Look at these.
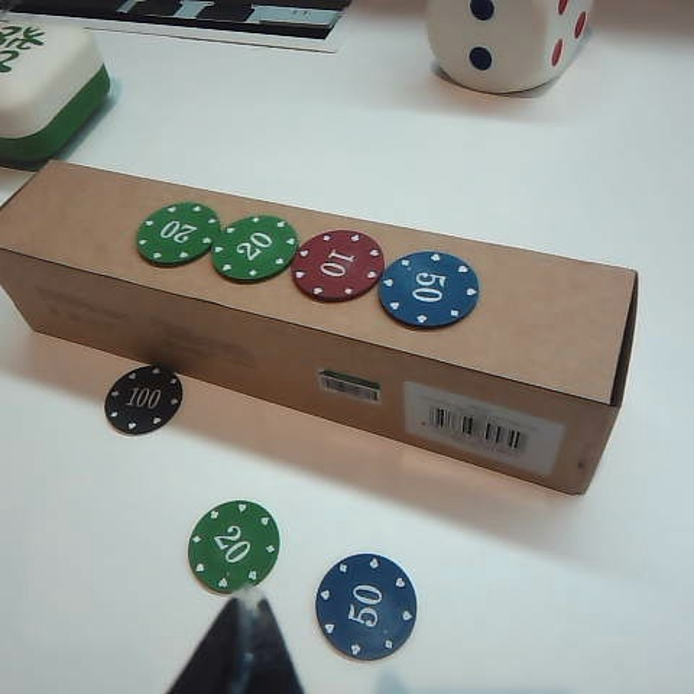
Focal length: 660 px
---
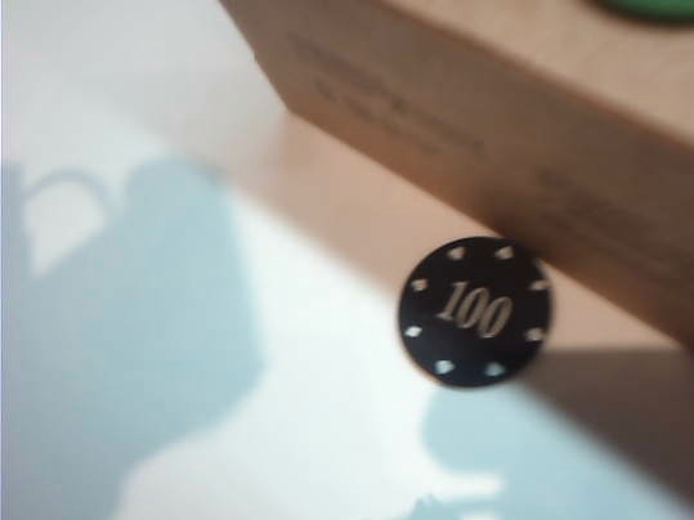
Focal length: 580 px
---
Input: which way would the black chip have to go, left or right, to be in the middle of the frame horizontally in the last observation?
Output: left
